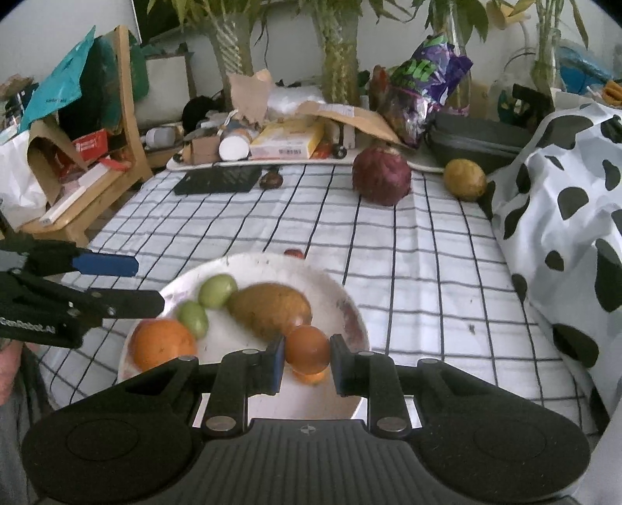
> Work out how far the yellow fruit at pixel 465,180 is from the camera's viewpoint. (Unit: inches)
12.9 inches
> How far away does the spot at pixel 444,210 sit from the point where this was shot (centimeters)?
34.0 centimeters
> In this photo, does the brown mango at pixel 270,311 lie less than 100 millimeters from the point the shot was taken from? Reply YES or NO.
NO
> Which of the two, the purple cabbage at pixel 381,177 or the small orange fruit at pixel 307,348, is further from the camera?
the purple cabbage
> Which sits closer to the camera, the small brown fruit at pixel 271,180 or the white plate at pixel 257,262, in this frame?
the white plate
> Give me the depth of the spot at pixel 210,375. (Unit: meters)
0.086 meters
